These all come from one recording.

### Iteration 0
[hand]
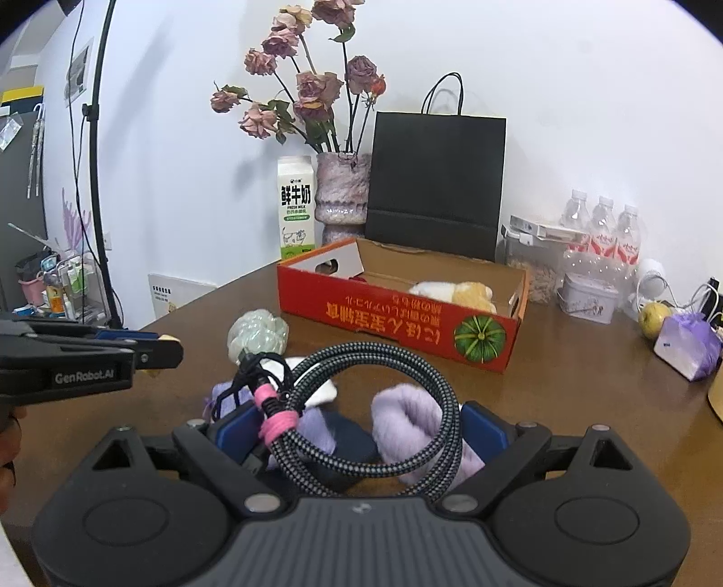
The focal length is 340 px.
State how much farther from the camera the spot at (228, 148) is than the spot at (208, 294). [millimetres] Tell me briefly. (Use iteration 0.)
254 millimetres farther.
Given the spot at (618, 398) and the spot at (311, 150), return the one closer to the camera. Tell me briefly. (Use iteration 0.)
The spot at (618, 398), I think.

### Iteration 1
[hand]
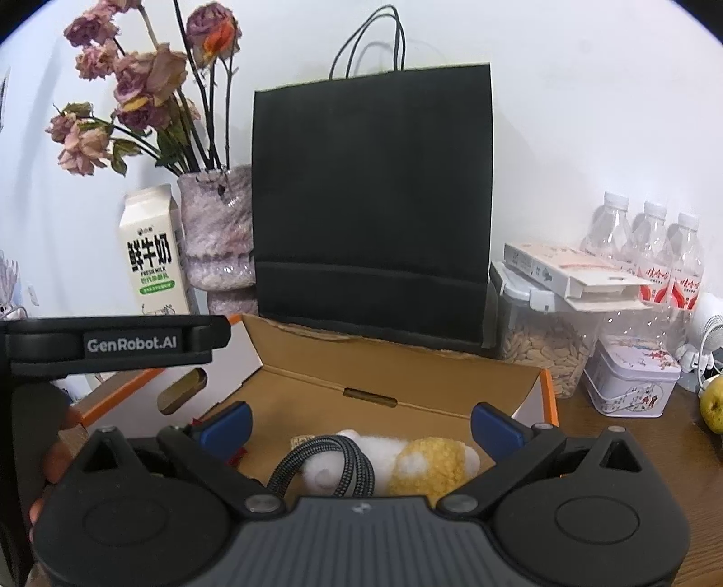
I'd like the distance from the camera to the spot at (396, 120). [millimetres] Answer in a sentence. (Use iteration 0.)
It's 541 millimetres away.

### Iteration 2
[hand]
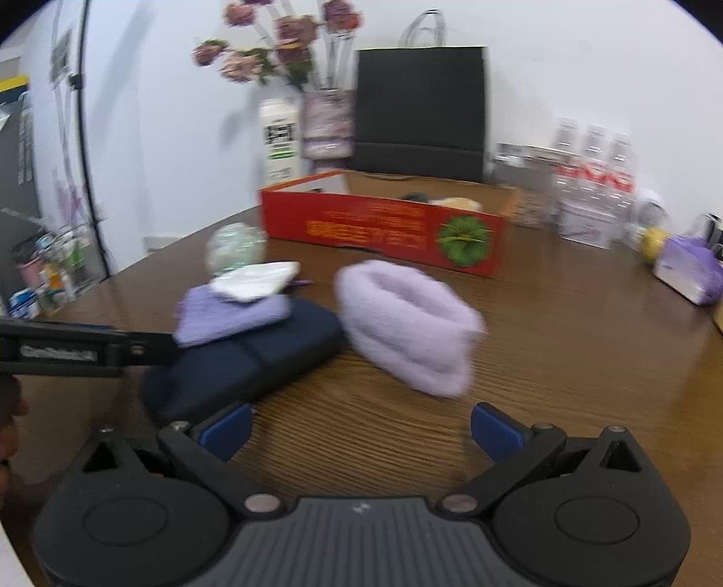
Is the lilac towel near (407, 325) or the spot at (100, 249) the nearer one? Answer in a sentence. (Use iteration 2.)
The lilac towel near (407, 325) sits closer.
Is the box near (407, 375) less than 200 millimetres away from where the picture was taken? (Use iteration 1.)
no
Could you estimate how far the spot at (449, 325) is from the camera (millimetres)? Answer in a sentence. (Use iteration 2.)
The camera is 173 millimetres from the spot at (449, 325).
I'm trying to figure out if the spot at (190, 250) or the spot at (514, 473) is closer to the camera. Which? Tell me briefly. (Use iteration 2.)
Should be the spot at (514, 473).
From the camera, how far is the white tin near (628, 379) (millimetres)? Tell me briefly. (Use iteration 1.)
Maybe 260 millimetres.
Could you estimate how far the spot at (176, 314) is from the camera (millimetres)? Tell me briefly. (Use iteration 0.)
Roughly 471 millimetres from the viewpoint.
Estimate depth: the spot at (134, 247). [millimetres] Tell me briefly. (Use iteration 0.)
Approximately 1126 millimetres.
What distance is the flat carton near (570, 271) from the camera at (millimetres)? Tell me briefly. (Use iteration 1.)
Somewhere near 247 millimetres.
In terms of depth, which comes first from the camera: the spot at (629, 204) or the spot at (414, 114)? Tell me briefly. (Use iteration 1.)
the spot at (414, 114)
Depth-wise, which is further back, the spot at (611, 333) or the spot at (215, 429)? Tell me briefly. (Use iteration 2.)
Farther: the spot at (611, 333)
